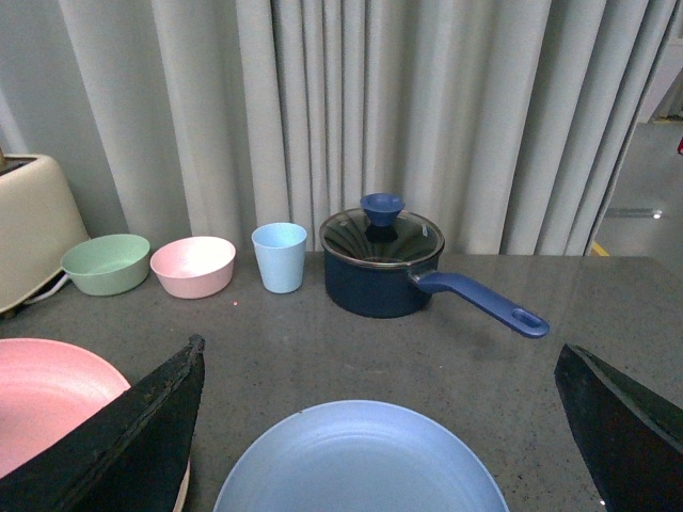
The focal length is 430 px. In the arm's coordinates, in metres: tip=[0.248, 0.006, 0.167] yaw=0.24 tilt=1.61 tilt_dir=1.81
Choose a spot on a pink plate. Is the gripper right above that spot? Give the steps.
Pink plate: pixel (56, 383)
Where the gripper would land: below the picture
Offset right in the picture ≈ -0.288 m
Offset up in the picture ≈ 0.223 m
Picture right, in the arm's axes = (cos(yaw), sin(yaw)) = (cos(0.24), sin(0.24)) = (0.971, 0.238)
Picture up, in the arm's axes = (-sin(yaw), cos(yaw)) = (-0.238, 0.971)
Move = offset right · picture right + offset up · picture up = -0.288 · (0.971, 0.238) + 0.223 · (-0.238, 0.971) = (-0.333, 0.148) m
Target = tip + move = (0.248, 0.006) + (-0.333, 0.148) = (-0.085, 0.154) m
Distance to move = √((-0.333)² + 0.148²) = 0.364 m
Lined up (within 0.02 m)? 0.364 ≥ 0.02, so no
